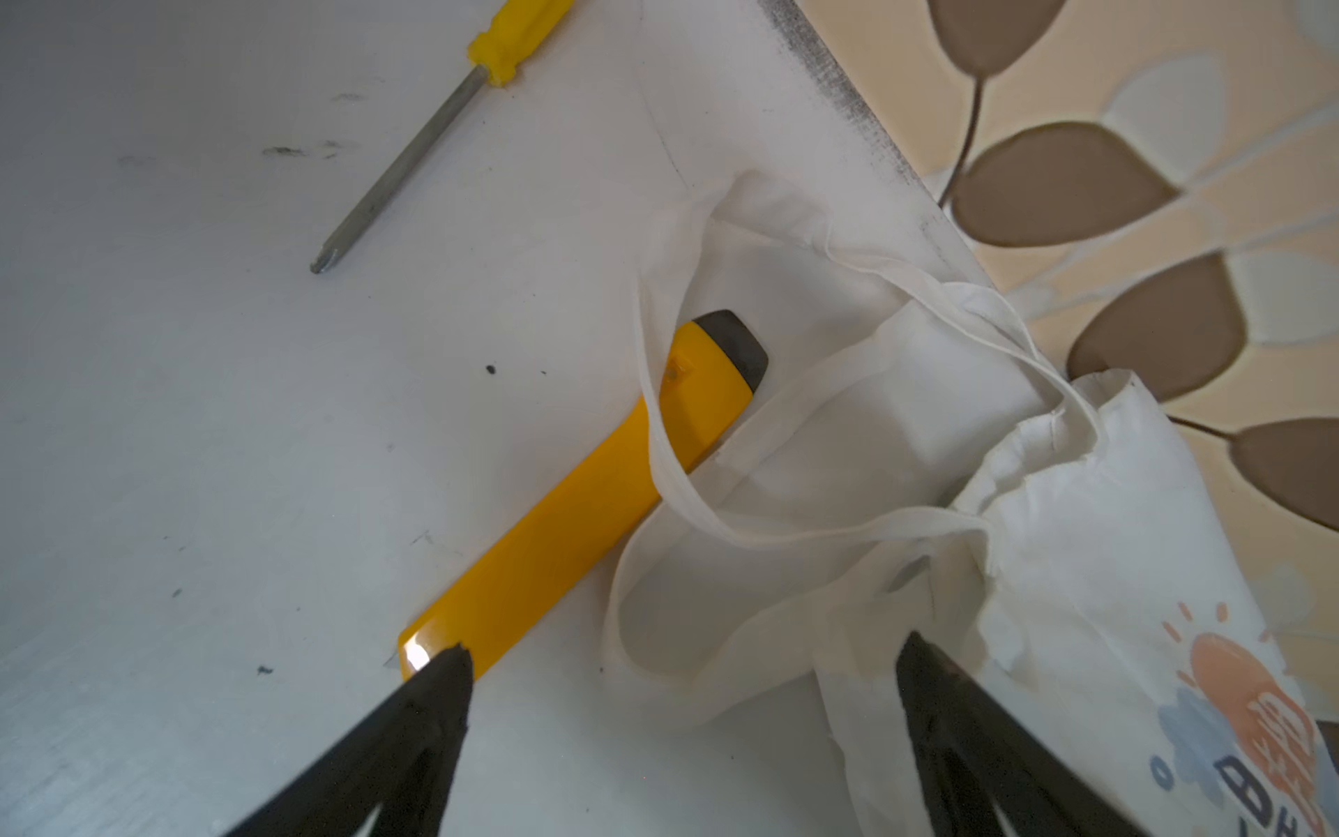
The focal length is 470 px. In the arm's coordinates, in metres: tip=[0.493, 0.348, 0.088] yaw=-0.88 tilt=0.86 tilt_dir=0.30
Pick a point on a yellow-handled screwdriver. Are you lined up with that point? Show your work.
Yellow-handled screwdriver: pixel (523, 33)
Spot straight below the gripper: (594, 636)
Offset right in the picture ≈ -0.048 m
Offset up in the picture ≈ 0.216 m
Picture right, in the arm's axes = (cos(yaw), sin(yaw)) = (cos(-0.88), sin(-0.88)) = (0.637, -0.771)
Picture up, in the arm's axes = (-sin(yaw), cos(yaw)) = (0.771, 0.637)
Move = offset right × picture right + offset up × picture up = -0.048 × (0.637, -0.771) + 0.216 × (0.771, 0.637) = (0.136, 0.175) m
Target = tip + move = (0.493, 0.348) + (0.136, 0.175) = (0.629, 0.523) m
Distance to move = √(0.136² + 0.175²) = 0.222 m
Lined up (within 0.02 m)? 0.222 ≥ 0.02, so no
